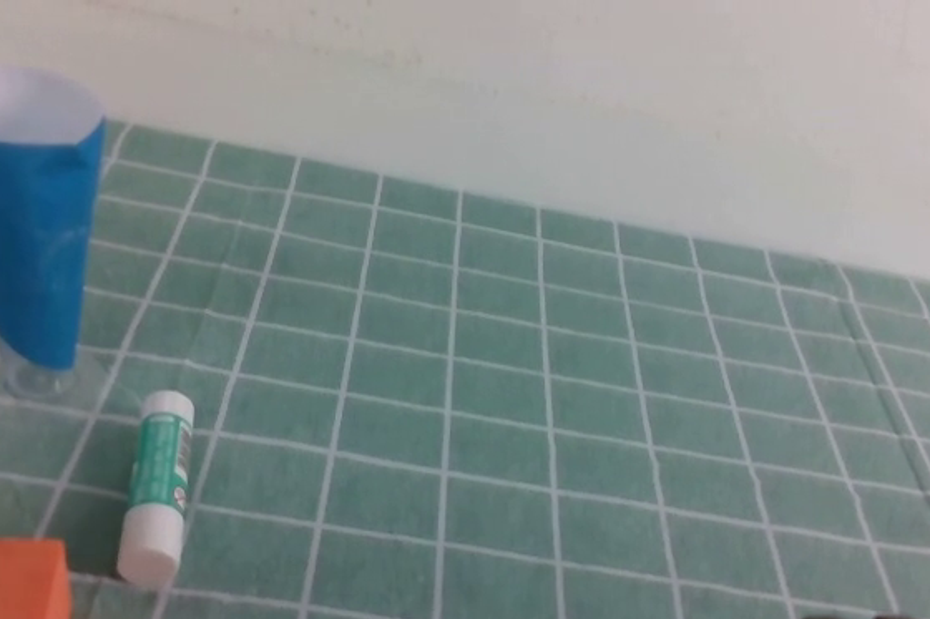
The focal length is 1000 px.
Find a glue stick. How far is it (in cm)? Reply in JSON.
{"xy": [151, 543], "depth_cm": 34.9}
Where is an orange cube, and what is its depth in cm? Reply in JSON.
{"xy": [4, 589], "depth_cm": 30.3}
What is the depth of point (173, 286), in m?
0.492
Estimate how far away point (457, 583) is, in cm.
39.0
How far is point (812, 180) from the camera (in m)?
0.623
